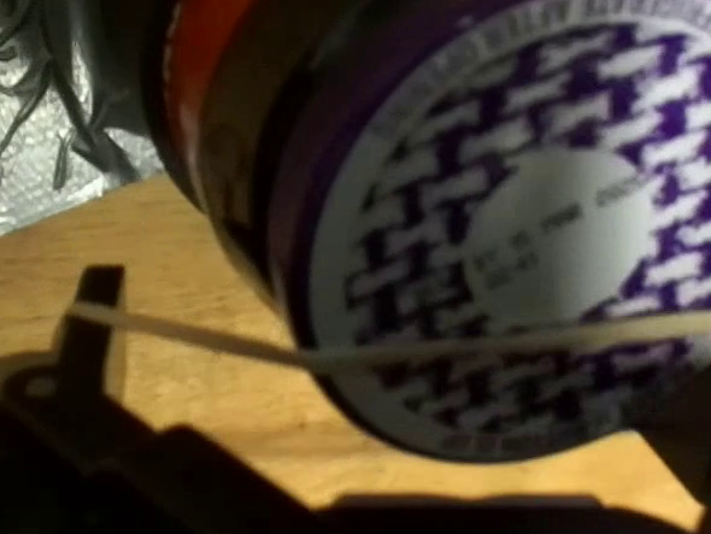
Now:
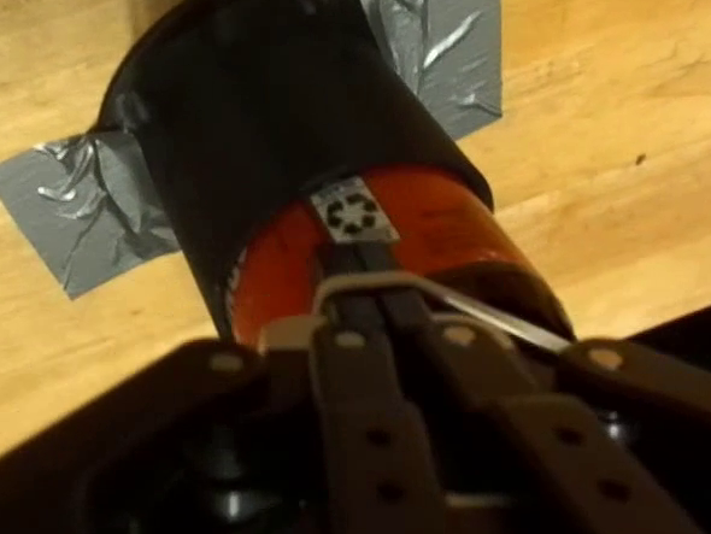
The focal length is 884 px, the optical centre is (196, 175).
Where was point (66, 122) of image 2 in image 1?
out of view
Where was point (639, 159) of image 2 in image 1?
out of view
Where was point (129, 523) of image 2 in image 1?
on the gripper
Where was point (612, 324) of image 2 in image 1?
out of view
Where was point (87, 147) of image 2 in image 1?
out of view
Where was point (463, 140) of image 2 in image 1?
hidden
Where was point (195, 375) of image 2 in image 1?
on the gripper
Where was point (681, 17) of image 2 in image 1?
out of view
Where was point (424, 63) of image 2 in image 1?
out of view
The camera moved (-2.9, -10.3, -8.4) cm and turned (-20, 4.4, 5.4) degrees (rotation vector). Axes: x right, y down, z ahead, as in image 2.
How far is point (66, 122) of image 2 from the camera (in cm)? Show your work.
In image 1: out of view, so can't triangulate
Depth by eye: about 25.4 cm
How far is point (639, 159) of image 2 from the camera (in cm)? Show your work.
In image 1: out of view, so can't triangulate
Depth by eye: about 36.9 cm
